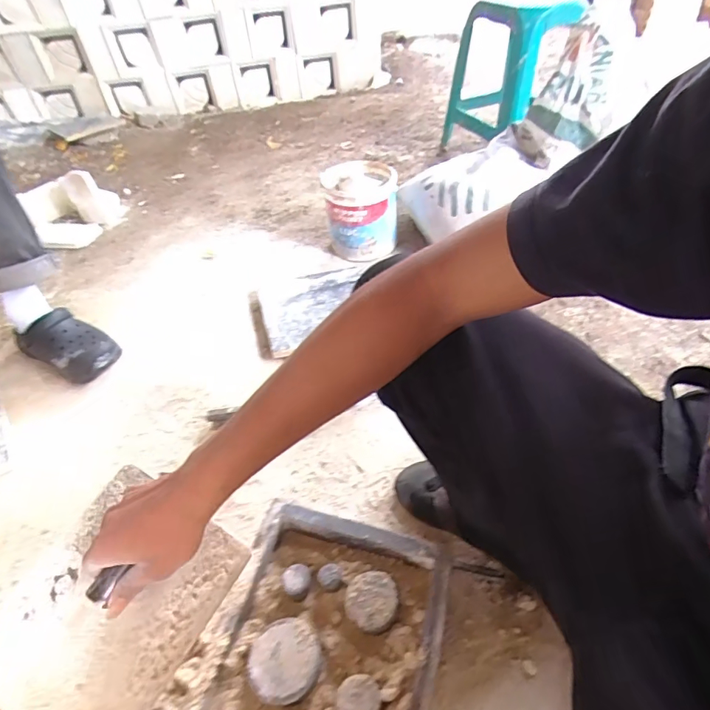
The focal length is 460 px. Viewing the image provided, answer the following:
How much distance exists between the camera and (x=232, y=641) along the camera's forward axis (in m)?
0.509

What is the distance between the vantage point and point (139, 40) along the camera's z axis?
1.606 meters

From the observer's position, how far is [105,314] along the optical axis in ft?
3.411

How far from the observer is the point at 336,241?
1.134 m

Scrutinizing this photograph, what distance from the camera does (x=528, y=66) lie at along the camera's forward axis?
133.2 centimetres

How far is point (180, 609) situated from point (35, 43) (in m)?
1.940

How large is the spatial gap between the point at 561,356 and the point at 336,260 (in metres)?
0.819

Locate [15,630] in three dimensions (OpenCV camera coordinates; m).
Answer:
(-0.301, 0.244, 0.424)

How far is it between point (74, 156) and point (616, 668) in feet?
6.447

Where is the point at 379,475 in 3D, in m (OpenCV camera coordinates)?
(0.042, 0.198, 0.762)

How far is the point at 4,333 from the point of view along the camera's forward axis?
1.006 metres

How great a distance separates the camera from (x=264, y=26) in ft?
5.488

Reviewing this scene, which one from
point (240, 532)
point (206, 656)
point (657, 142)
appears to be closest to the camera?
point (657, 142)

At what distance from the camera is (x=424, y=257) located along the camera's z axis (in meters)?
0.353

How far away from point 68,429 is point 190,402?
20.6cm

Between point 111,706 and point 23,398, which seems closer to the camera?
point 111,706

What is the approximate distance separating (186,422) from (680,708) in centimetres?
76.7

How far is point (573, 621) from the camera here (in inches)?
12.31

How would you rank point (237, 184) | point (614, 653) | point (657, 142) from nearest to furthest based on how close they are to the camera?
point (657, 142) < point (614, 653) < point (237, 184)

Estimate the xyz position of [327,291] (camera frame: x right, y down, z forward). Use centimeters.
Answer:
(-6.1, -14.6, 104.3)

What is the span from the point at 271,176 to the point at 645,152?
1.426m
